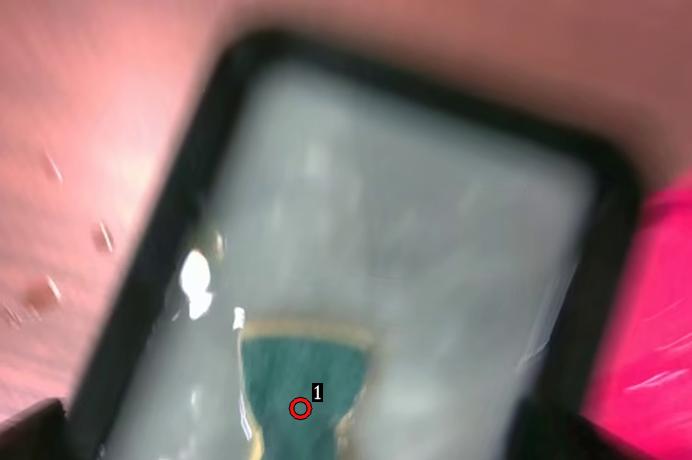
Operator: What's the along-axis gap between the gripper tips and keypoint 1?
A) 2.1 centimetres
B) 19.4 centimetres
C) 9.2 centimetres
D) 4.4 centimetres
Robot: C) 9.2 centimetres
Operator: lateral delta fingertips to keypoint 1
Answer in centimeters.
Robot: Right by 0.2 centimetres.
